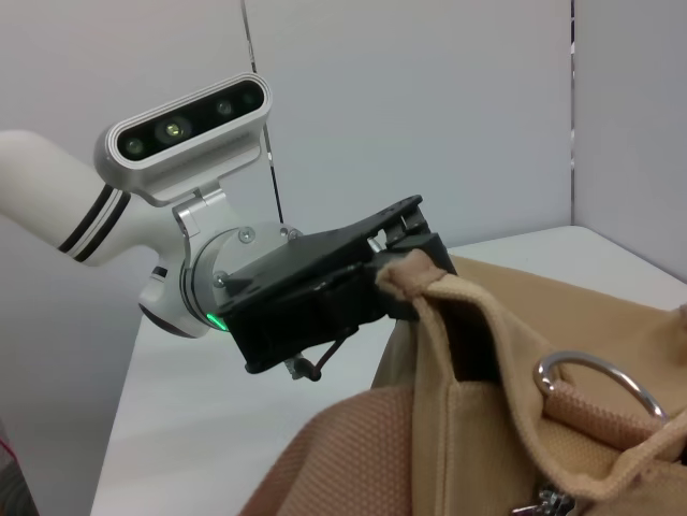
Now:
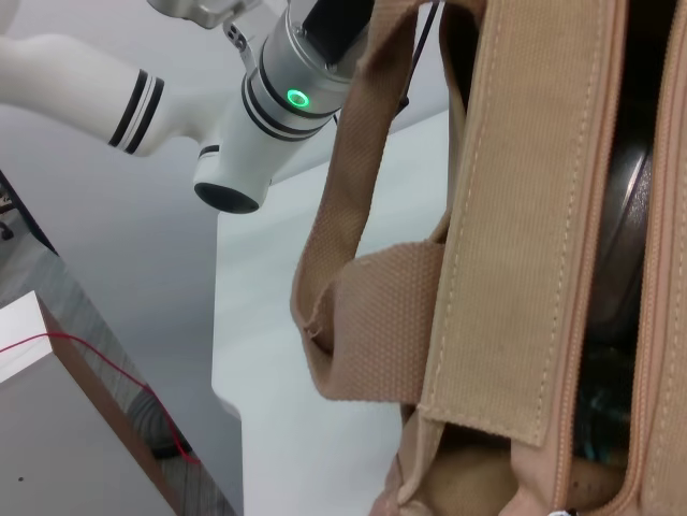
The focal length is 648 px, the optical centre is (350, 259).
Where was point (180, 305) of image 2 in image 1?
[83, 394]
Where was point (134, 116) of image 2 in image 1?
[92, 229]
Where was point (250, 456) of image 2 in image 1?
out of view
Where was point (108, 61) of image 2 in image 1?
[81, 169]
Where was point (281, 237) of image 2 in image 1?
[210, 356]
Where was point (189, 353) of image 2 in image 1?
[78, 446]
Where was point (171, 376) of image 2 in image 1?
[51, 467]
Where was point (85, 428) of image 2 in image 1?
out of view
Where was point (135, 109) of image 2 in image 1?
[96, 222]
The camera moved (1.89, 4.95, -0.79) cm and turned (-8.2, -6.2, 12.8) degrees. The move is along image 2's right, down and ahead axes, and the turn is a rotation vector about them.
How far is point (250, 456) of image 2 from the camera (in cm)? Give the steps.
Same point in image 1: out of view, so can't triangulate
Estimated depth: about 42.7 cm
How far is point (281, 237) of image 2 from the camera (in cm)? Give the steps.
Same point in image 1: (210, 356)
Lens distortion: small
With the camera's turn undone = (210, 356) rotated by (8.2, 6.2, -12.8) degrees = (297, 282)
Parallax in y = 282 - 237 = 45 px
Pixels from centre = 282 - 259 = 23 px
Depth = (focal length * move down - pixels from centre * move ahead) / parallax = (648 * 4.95 - 23 * (-0.79)) / 45 = (3207.6 - (-18.17)) / 45 = 3225.77 / 45 = 71.7 cm
